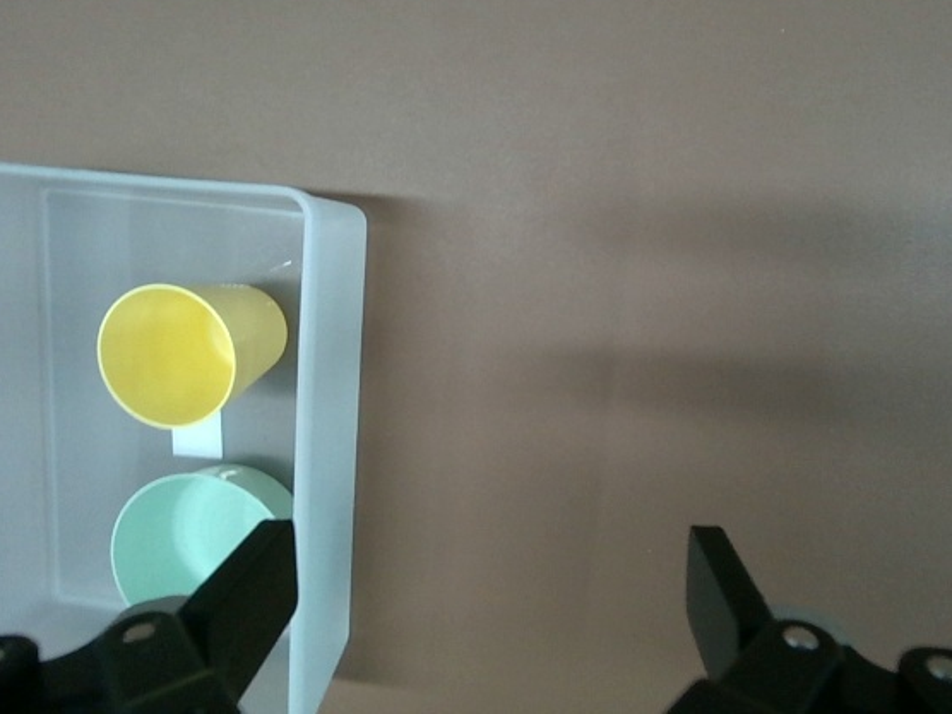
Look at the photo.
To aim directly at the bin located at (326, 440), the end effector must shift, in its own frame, down.
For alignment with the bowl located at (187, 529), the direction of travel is left.
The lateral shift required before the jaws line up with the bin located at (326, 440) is 11 centimeters to the left.
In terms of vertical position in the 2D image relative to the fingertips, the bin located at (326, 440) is further up.
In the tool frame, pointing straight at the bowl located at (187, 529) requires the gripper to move down.
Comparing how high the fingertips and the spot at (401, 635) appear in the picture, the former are higher.
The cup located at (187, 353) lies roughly 31 centimeters from the fingertips.
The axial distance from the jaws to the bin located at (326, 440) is 21 centimeters.
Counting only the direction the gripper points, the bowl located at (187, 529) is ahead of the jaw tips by 28 centimeters.
